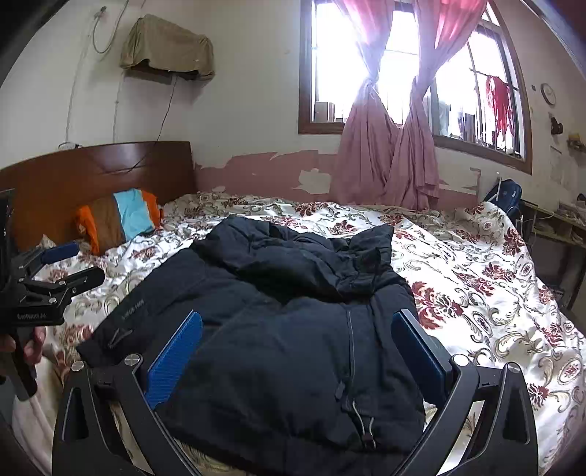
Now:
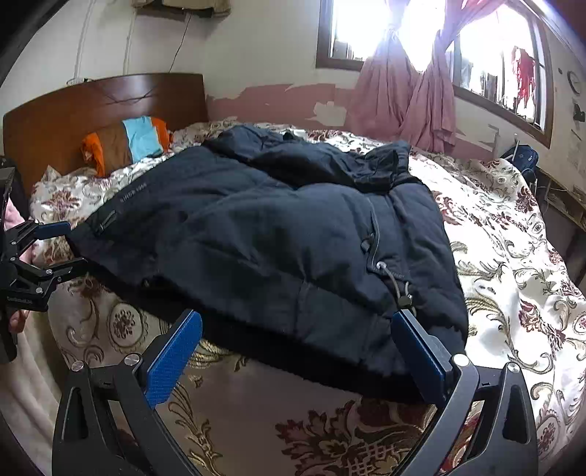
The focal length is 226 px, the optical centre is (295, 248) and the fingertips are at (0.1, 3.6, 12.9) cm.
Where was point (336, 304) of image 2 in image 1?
[312, 449]
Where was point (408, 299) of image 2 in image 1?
[370, 435]
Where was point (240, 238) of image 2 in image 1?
[237, 396]
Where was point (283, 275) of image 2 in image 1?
[273, 431]
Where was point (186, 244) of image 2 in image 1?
[195, 400]
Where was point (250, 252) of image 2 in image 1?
[247, 411]
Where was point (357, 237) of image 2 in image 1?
[334, 378]
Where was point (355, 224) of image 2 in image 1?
[333, 363]
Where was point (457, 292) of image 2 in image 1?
[417, 418]
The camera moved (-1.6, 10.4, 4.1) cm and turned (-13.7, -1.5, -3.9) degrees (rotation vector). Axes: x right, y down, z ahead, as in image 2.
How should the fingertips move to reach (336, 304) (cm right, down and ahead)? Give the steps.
Match in image 1: (312, 449)
Lens distortion: too large to triangulate
Estimated depth ≈ 13.3 cm
Right of the camera = (x - centre x) × depth / focal length = (336 - 295) × 13.3 / 226 = 2.4 cm
Down from the camera = (y - centre y) × depth / focal length = (304 - 248) × 13.3 / 226 = 3.3 cm
Offset = (right, down, depth) - fingertips = (2.4, 3.3, 13.3) - (0.1, 3.6, 12.9) = (2.3, -0.3, 0.4) cm
Between the fingers? maybe
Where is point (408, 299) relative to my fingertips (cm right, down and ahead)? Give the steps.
Match in image 1: (370, 435)
Lens distortion: too large to triangulate
Estimated depth ≈ 14.0 cm
Right of the camera ≈ 7.9 cm
Down from the camera ≈ 3.6 cm
Offset = (right, down, depth) - fingertips = (7.9, 3.6, 14.0) - (0.1, 3.6, 12.9) = (7.8, 0.0, 1.1) cm
Between the fingers? no
